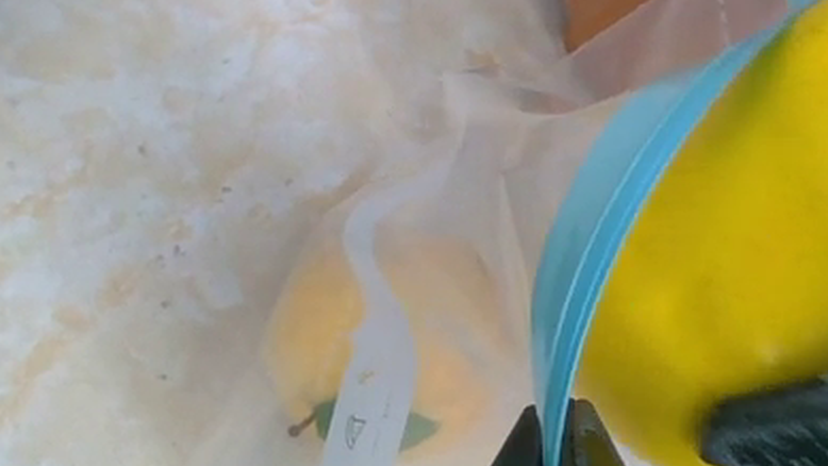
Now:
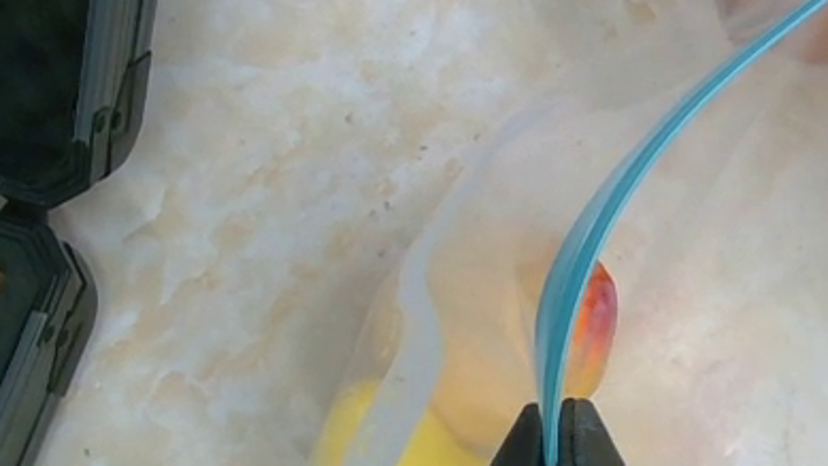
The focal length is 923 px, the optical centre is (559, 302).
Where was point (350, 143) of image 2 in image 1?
[140, 177]
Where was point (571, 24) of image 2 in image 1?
[406, 69]
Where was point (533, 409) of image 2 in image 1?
on the gripper
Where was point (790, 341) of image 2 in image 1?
hidden
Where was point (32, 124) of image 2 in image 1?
out of view
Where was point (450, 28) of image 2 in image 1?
[270, 60]
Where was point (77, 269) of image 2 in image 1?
out of view
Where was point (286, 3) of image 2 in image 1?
[80, 10]
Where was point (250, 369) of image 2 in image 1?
out of view
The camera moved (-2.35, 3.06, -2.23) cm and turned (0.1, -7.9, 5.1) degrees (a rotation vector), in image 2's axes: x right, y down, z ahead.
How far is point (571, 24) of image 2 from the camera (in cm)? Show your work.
In image 1: (406, 69)
Lens distortion: small
Without the rotation = (406, 69) rotated by (-0.1, 7.9, -5.1) degrees = (515, 83)
Shift in y = 83 − 24 = 59 px
Pixels from centre = 83 − 302 = -219 px
Depth = (focal length × move down − pixels from centre × move ahead) / shift = (923 × 3.06 − (-219) × (-2.23)) / 59 = (2824.38 − 488.37) / 59 = 2336.01 / 59 = 39.6 cm
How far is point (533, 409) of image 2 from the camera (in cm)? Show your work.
In image 1: it moves with the camera, so can't triangulate
Estimated depth ≈ 13.9 cm
